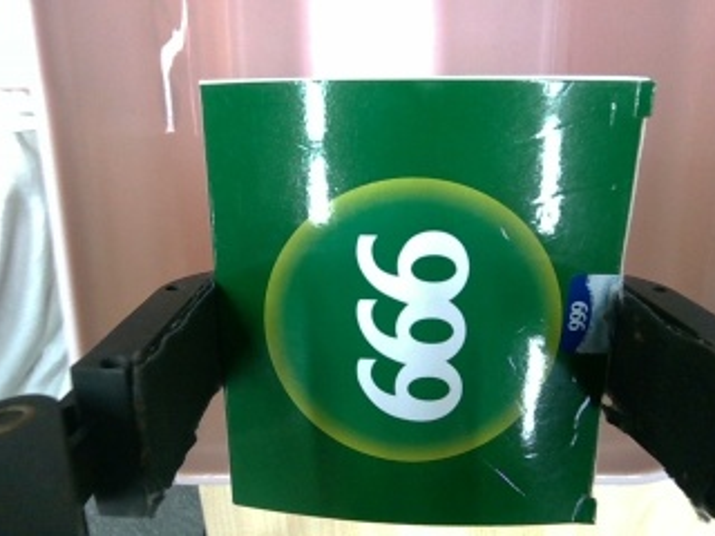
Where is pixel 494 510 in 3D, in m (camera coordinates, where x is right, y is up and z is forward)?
(0.026, -0.046, 0.092)

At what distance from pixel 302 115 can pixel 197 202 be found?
0.161 m

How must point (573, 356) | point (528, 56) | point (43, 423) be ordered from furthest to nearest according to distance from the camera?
1. point (528, 56)
2. point (573, 356)
3. point (43, 423)

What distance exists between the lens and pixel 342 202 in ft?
0.268

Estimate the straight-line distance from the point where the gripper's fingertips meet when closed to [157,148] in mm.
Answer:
160

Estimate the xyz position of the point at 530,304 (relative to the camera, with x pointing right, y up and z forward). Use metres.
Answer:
(0.030, -0.006, 0.083)

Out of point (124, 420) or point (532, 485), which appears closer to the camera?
point (124, 420)

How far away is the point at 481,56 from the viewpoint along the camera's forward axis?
8.37 inches

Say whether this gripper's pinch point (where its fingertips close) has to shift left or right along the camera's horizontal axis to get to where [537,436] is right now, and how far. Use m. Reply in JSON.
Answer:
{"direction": "right", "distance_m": 0.022}

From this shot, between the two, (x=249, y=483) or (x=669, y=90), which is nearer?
(x=249, y=483)

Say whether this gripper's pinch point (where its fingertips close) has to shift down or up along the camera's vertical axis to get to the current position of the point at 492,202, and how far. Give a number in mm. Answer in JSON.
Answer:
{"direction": "up", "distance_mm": 17}

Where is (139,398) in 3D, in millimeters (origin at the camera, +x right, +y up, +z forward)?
(-29, -18, 65)

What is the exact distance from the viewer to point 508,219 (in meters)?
0.080

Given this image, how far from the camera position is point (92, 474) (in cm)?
6.7

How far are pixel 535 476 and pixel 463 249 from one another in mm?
46

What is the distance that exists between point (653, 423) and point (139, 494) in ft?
0.258

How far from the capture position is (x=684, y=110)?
21.4 centimetres

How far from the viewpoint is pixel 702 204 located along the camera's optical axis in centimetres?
22.2

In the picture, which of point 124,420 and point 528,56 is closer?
point 124,420

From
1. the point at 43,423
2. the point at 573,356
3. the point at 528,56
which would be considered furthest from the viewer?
the point at 528,56

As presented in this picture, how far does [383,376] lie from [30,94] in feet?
0.801

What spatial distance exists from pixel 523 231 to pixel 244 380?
0.057 m

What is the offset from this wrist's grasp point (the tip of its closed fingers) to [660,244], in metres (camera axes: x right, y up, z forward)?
(0.133, 0.018, 0.114)

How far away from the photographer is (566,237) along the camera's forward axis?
0.080 metres

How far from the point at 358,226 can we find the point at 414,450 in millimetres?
43

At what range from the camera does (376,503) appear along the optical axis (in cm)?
9.3

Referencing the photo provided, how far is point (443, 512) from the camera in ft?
0.303
